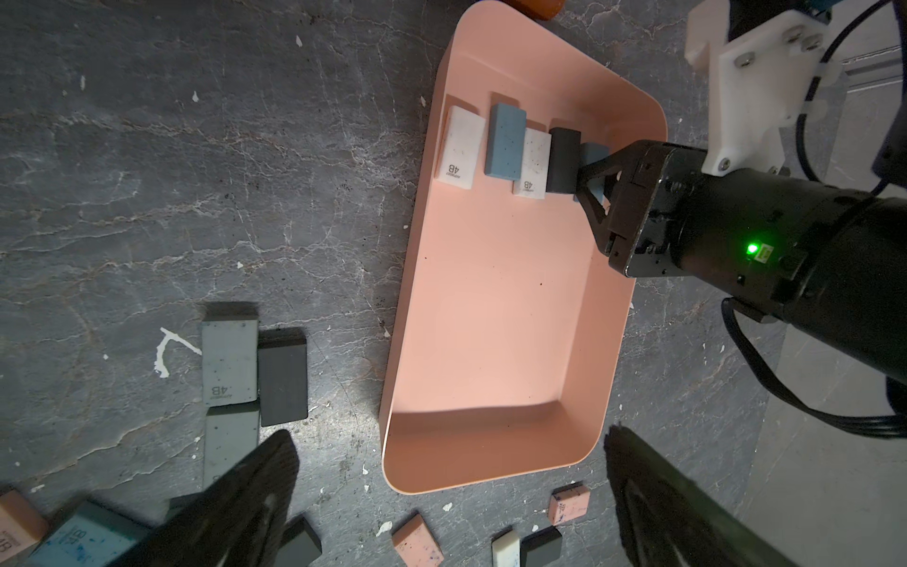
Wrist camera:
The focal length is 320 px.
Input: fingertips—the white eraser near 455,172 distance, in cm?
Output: Approx. 15.5 cm
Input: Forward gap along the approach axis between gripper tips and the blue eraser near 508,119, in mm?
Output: Approx. 172 mm
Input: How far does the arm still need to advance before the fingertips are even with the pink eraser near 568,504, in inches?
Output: Approx. 4.6 in
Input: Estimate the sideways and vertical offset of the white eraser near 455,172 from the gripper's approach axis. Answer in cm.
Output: 0.2 cm right, 4.9 cm up
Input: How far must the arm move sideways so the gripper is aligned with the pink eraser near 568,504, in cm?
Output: 11.3 cm right
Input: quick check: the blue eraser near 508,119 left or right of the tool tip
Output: Right
